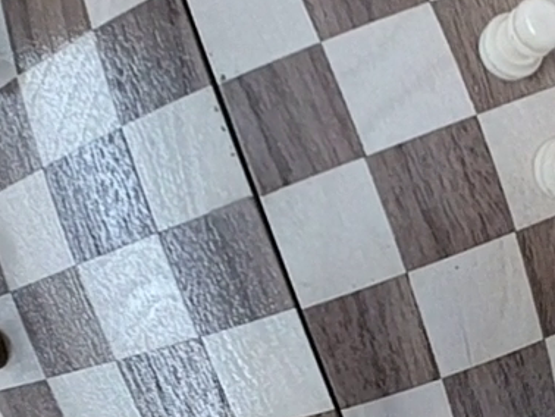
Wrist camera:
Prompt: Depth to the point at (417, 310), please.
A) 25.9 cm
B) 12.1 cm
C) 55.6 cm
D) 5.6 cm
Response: B)

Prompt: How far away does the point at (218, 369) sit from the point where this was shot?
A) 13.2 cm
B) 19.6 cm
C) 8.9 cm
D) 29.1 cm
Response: A)

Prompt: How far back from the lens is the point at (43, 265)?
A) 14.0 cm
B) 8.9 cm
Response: A)

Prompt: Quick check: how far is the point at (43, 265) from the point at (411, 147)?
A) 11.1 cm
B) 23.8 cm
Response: A)

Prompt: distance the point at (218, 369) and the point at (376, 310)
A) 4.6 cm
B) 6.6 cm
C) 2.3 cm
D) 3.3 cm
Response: A)

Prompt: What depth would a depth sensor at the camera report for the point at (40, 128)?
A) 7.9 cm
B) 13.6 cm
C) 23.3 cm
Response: B)

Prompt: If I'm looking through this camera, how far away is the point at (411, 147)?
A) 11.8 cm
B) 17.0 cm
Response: A)

